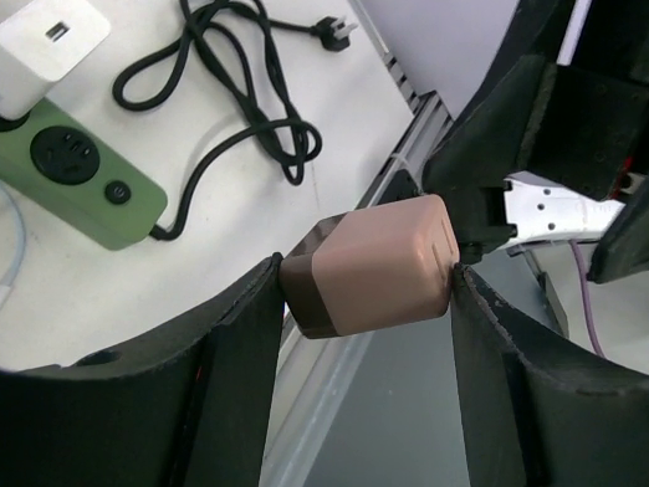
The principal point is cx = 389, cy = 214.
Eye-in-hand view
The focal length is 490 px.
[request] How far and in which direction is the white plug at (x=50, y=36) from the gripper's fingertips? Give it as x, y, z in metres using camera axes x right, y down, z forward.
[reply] (-0.160, -0.105, 0.086)
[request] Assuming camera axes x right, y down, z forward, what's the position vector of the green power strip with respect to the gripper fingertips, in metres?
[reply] (-0.192, -0.050, 0.129)
